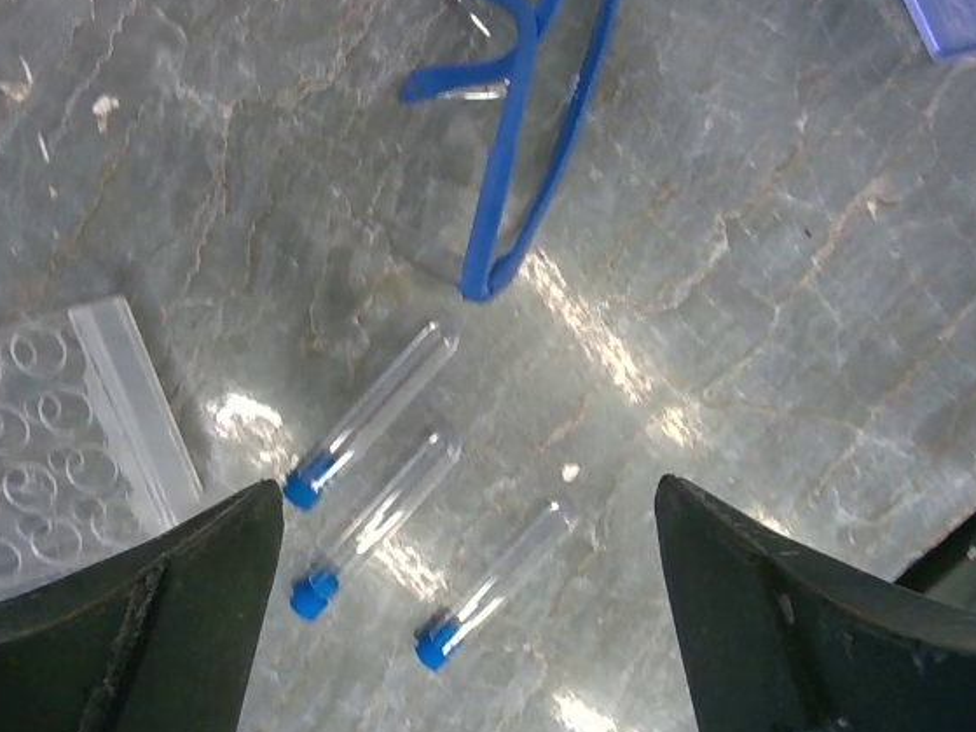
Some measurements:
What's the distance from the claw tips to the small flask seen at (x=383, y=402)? 10.9 centimetres
